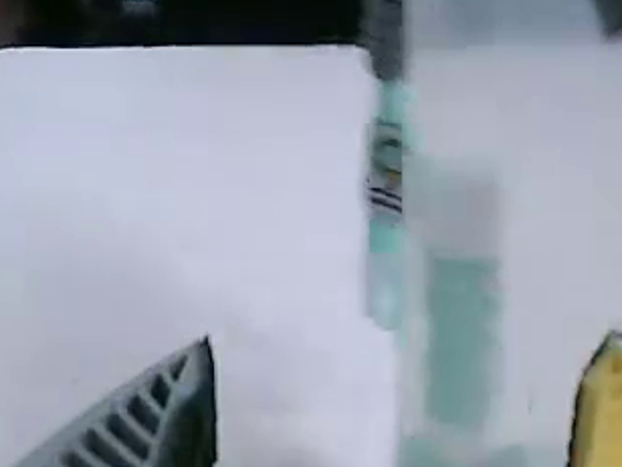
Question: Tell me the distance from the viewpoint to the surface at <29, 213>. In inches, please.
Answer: That's 16.3 inches.

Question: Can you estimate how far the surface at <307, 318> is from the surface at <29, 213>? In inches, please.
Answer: The distance is about 5.5 inches.

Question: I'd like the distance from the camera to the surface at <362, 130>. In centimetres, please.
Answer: It's about 46.9 centimetres away.

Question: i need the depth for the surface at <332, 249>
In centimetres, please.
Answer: 40.4 centimetres, roughly.

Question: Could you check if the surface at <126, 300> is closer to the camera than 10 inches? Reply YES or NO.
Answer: NO.

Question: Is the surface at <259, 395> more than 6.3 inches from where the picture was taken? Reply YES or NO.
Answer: YES.

